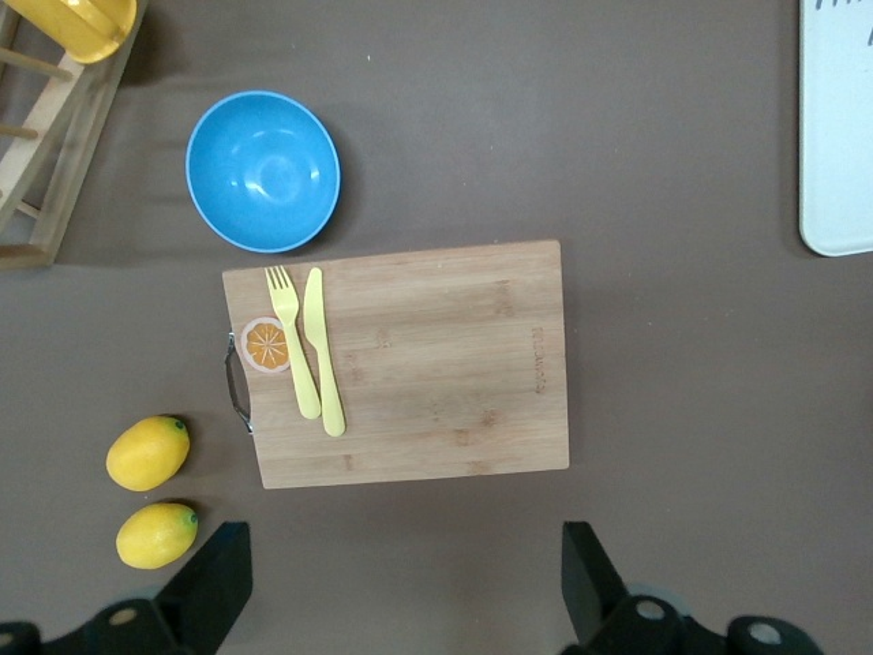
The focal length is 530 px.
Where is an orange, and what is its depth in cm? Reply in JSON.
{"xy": [265, 348], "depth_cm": 53.0}
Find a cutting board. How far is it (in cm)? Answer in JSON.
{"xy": [446, 337], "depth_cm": 52.4}
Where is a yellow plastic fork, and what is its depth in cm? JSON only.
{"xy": [287, 306], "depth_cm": 51.7}
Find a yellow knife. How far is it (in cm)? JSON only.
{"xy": [314, 300], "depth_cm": 51.8}
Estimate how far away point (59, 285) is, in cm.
53.7
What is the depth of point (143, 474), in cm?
52.6
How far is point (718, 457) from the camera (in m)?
0.559
